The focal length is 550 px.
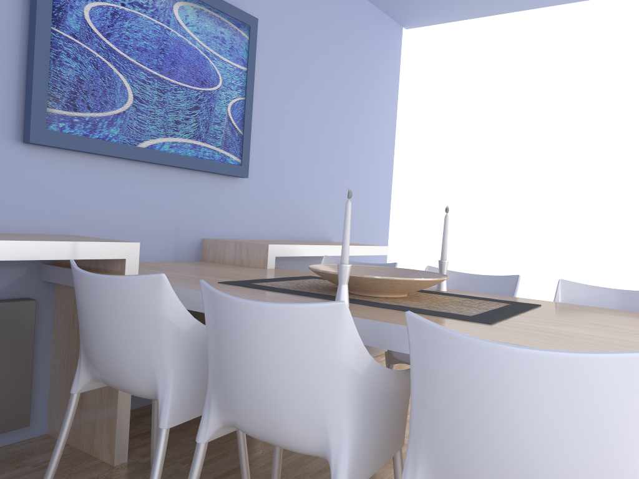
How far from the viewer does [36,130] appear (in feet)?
7.00

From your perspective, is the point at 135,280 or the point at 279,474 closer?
the point at 135,280

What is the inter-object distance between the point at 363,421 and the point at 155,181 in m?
1.85

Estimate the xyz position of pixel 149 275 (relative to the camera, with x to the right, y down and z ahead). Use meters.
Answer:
(-0.46, 0.10, 1.49)

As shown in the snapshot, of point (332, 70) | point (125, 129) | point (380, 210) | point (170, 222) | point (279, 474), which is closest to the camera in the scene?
point (279, 474)

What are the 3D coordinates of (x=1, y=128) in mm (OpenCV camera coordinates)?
(-1204, -422, 2095)

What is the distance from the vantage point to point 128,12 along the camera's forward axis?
7.99 ft

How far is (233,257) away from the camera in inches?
113

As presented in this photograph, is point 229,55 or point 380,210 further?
point 380,210

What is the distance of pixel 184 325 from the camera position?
1552 millimetres

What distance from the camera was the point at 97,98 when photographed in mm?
2340

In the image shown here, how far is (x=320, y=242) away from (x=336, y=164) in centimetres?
77

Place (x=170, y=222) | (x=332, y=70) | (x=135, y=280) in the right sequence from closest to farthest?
(x=135, y=280)
(x=170, y=222)
(x=332, y=70)

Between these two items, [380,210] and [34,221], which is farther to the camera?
[380,210]

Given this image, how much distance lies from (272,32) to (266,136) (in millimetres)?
627

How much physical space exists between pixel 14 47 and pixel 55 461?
152 centimetres

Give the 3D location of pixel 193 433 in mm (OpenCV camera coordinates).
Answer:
(-552, 854, 2431)

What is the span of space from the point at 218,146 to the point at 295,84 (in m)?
0.89

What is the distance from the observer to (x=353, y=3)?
4075 mm

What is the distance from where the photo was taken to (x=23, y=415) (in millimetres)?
2159

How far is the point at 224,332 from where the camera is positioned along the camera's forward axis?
1306 millimetres

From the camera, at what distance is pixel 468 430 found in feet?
3.24

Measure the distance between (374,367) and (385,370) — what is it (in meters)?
0.06
